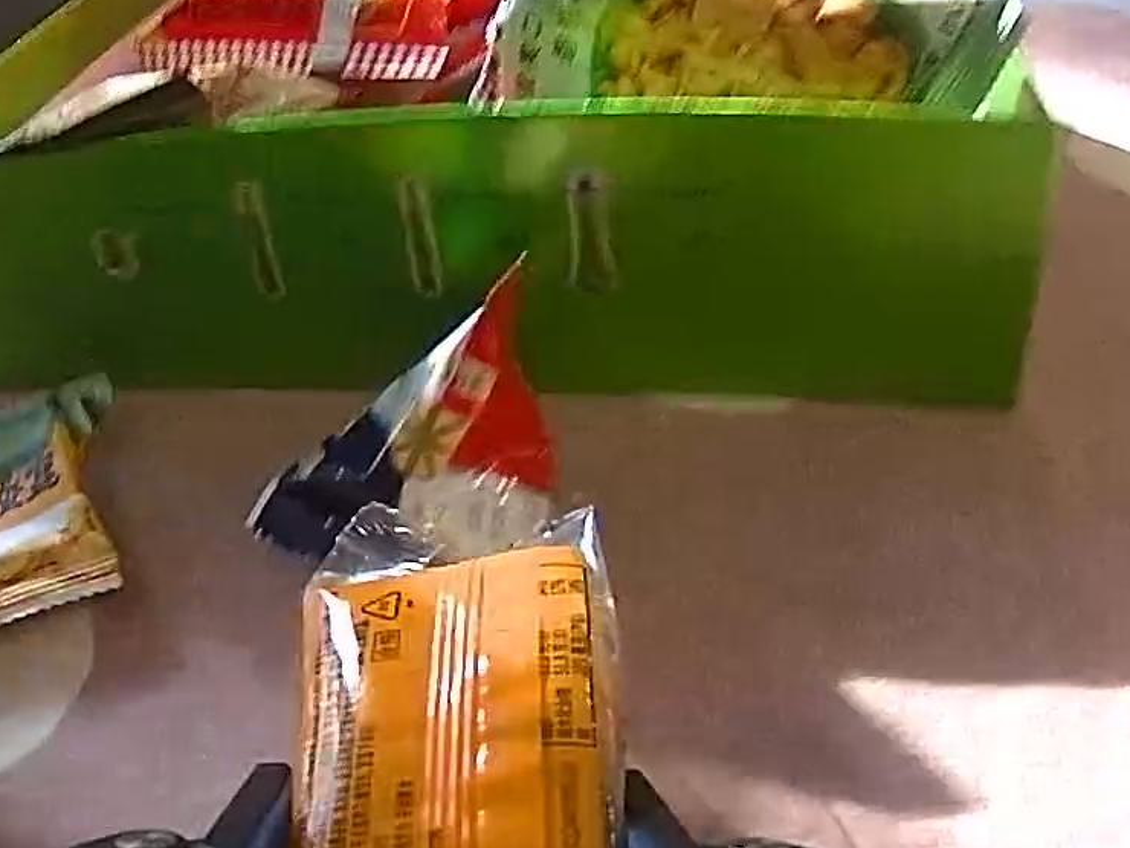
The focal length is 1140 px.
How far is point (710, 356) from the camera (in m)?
0.238
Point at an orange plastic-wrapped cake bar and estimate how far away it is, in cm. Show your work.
Pixel: (460, 773)
Edges: (299, 736), (621, 747)
Apparent size = sqrt((621 - 299)**2 + (747 - 736)**2) = 322 px
Real size ~ 3.7 cm
Distance = focal length * real size / apparent size = 1140 * 3.7 / 322 = 13.1 cm
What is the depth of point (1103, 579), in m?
0.192
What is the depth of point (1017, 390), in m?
0.224
